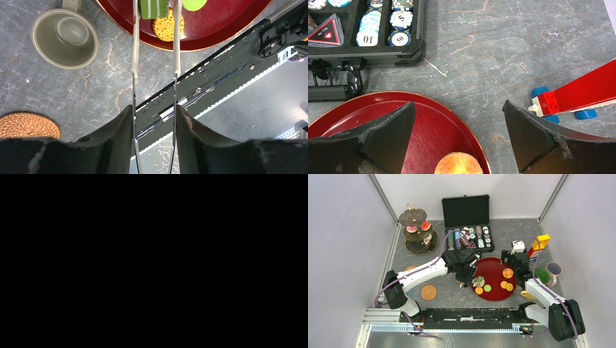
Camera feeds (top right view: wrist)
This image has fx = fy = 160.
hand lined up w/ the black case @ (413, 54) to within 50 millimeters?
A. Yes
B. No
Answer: B
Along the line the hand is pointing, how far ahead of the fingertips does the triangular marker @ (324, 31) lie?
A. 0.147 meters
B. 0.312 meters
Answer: A
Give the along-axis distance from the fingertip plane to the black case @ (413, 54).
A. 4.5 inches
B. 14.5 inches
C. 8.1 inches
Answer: A
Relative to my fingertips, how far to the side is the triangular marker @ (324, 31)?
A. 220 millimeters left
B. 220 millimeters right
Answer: A
